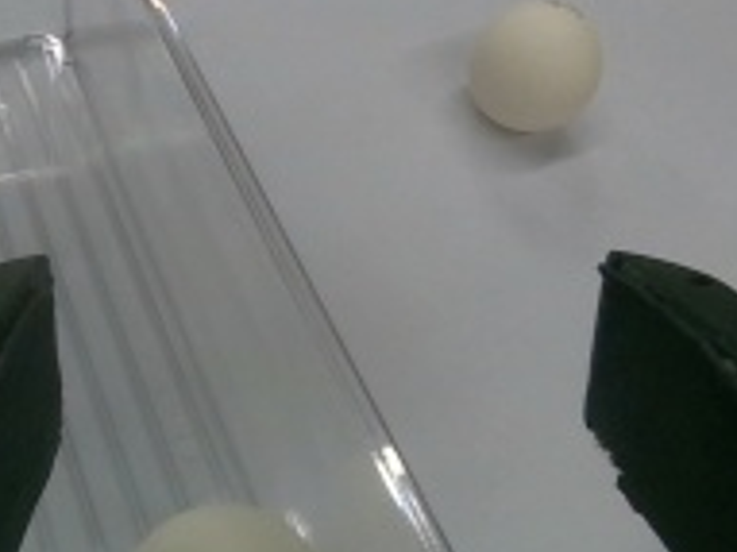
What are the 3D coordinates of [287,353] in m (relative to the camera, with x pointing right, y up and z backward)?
(-0.021, -0.020, -0.212)

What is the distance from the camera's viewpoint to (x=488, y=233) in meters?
0.250

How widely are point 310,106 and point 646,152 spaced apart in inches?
4.34

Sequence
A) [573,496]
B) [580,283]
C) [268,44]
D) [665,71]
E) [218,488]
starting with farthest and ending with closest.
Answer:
[665,71], [268,44], [580,283], [573,496], [218,488]

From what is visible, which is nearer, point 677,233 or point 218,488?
point 218,488

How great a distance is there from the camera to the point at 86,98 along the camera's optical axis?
243 mm

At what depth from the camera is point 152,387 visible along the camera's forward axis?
0.197 m

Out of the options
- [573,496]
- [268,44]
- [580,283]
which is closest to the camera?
[573,496]

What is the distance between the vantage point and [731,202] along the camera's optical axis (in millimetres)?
281

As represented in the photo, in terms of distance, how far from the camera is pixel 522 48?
0.821ft

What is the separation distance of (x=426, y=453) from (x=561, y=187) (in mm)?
103

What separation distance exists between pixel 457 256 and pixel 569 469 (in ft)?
0.211

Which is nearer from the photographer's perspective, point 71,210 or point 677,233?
point 71,210

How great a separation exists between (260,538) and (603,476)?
99mm

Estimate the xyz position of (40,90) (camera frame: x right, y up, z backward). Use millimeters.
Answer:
(-99, 56, -239)

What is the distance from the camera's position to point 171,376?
20.0 centimetres

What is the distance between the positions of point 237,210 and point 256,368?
0.164 ft

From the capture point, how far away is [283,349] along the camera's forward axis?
0.695 ft

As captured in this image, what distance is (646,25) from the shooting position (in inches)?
12.84

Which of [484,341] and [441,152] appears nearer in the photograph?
[484,341]

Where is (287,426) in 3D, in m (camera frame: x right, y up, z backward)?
(-0.020, -0.036, -0.201)

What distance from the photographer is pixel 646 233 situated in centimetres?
26.5

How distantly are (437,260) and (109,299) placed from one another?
91mm
